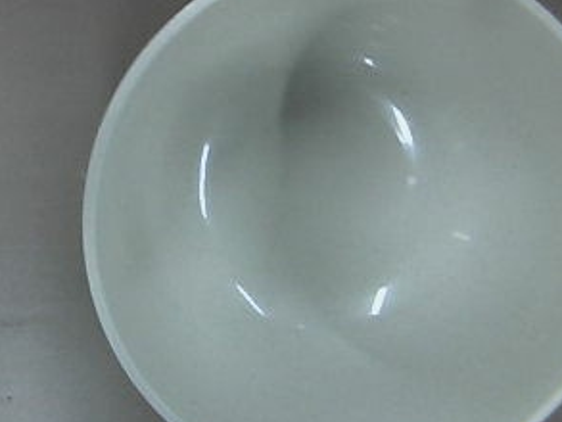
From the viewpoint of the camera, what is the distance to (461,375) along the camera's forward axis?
0.954 feet

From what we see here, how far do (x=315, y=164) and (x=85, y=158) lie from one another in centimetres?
7.9

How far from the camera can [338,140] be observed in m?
0.309

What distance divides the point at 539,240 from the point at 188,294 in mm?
113

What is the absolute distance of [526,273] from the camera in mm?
291

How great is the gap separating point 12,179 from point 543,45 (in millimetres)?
172

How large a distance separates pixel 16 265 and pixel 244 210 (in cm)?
8.1

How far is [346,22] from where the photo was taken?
28.6cm

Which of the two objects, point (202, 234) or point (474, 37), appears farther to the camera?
point (202, 234)

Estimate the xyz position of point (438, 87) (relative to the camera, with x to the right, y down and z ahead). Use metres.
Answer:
(0.051, -0.040, 0.293)

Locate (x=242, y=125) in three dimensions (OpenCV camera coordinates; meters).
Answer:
(-0.013, -0.029, 0.302)

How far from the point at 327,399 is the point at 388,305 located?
1.62 inches

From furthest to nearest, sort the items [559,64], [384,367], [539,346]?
[384,367], [539,346], [559,64]

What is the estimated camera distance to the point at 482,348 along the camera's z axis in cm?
29.2

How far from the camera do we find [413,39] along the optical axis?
281 millimetres

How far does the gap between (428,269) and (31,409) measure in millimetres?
147

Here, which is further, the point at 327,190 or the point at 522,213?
the point at 327,190

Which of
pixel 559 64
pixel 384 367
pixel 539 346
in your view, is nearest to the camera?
pixel 559 64

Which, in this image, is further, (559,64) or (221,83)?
(221,83)

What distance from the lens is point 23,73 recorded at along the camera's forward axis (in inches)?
11.27

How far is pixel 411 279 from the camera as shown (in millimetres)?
314

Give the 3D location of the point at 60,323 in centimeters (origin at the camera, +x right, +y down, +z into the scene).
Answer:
(-7.7, 3.9, 30.8)

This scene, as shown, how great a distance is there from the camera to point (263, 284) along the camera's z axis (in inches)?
12.44
